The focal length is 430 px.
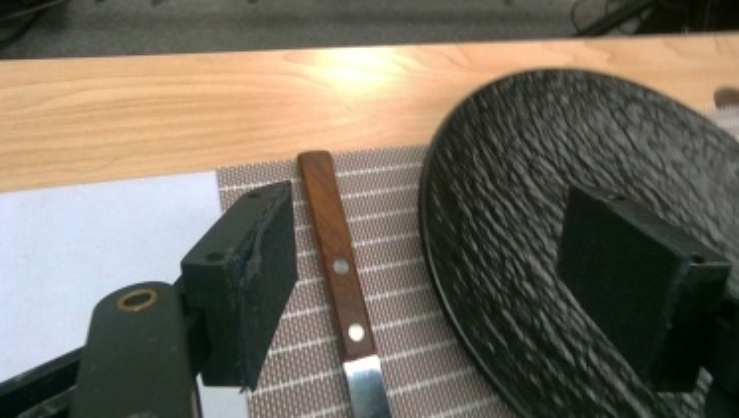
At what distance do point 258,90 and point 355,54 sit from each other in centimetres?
7.0

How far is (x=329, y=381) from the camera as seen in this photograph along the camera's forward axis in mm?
164

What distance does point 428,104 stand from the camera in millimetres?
272

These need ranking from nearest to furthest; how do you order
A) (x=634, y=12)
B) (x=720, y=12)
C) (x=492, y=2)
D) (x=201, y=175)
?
(x=201, y=175) < (x=720, y=12) < (x=634, y=12) < (x=492, y=2)

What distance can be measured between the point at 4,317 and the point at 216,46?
1.181 metres

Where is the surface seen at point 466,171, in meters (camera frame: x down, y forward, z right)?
(-0.018, 0.201, 0.046)

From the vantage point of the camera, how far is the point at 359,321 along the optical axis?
0.165 meters

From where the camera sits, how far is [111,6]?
120.9 cm

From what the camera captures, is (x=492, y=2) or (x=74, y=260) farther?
(x=492, y=2)

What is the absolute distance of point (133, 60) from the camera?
25.3 cm

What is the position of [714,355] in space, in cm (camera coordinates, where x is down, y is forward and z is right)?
(2.5, 7.0, 5.8)

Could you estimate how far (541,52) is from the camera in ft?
1.036

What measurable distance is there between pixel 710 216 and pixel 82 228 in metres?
0.297

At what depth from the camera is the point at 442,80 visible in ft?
0.935

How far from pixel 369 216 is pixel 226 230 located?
0.403 feet

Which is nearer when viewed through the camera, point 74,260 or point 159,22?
point 74,260

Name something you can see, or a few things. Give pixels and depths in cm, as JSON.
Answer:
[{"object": "plate", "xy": [518, 226], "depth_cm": 19.8}, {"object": "striped mat", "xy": [302, 385], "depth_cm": 16.2}]

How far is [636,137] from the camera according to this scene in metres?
0.234
